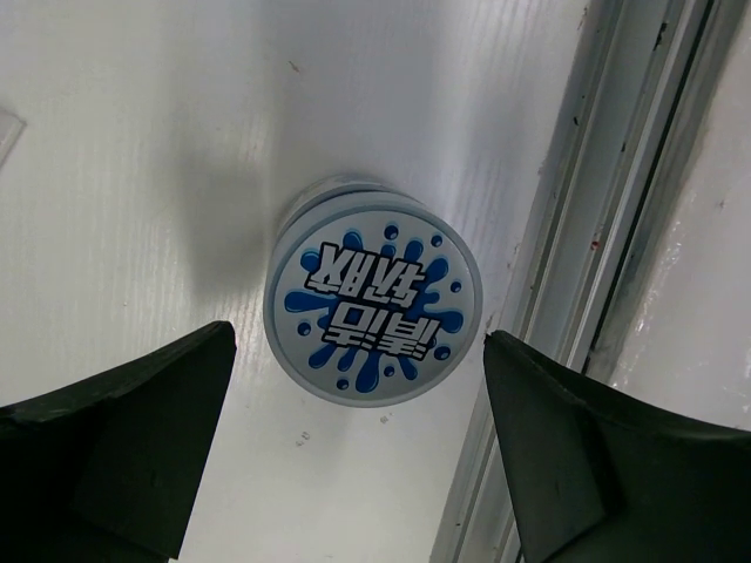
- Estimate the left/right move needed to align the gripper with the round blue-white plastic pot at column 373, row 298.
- right by 0.6 cm
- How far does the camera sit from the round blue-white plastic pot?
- ~13.1 cm
